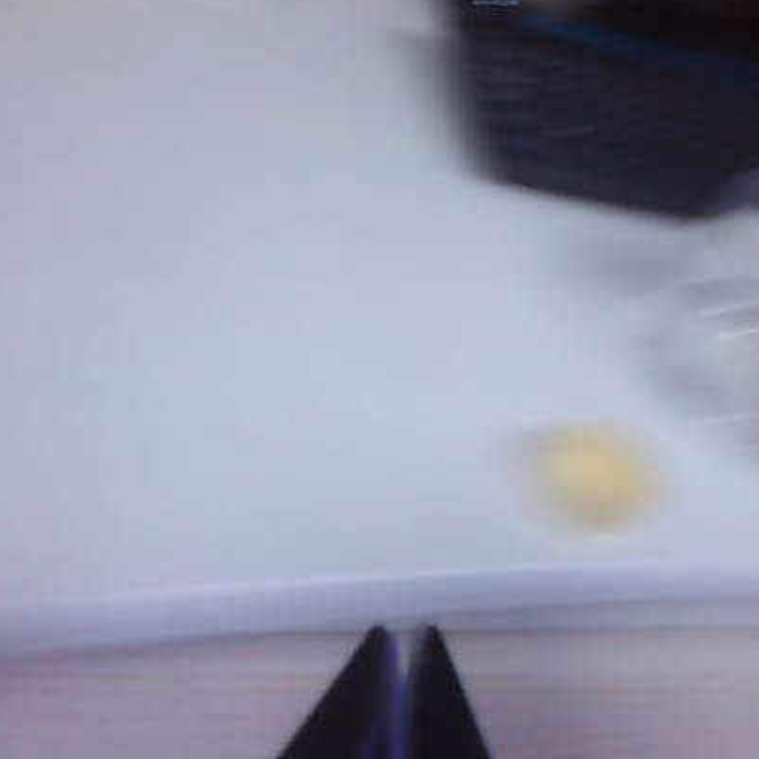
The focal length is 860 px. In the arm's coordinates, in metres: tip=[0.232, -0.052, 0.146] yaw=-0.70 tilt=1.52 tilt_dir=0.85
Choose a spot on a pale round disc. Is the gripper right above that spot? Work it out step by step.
Pale round disc: at (591, 476)
Spot straight below the gripper: below the image
Offset right in the image ≈ 0.073 m
Offset up in the image ≈ 0.137 m
Image right, in the arm's axes = (cos(yaw), sin(yaw)) = (cos(-0.70), sin(-0.70)) = (0.765, -0.644)
Image up, in the arm's axes = (-sin(yaw), cos(yaw)) = (0.644, 0.765)
Move = offset right × image right + offset up × image up = 0.073 × (0.765, -0.644) + 0.137 × (0.644, 0.765) = (0.144, 0.058) m
Target = tip + move = (0.232, -0.052) + (0.144, 0.058) = (0.376, 0.006) m
Length of the move = √(0.144² + 0.058²) = 0.155 m
Lined up (within 0.02 m)? 0.155 ≥ 0.02, so no
